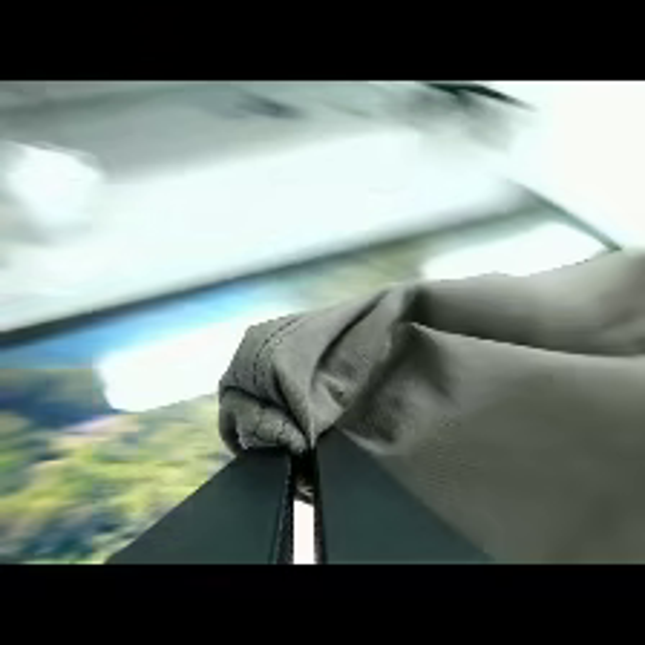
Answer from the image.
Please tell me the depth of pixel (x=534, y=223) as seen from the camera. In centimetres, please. 132.3 centimetres
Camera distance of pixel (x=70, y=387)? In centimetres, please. 92.0 centimetres
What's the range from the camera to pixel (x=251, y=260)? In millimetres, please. 1165 millimetres
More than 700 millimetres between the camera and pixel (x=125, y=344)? yes
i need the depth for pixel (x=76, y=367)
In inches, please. 37.4 inches
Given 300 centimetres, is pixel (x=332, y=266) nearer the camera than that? yes
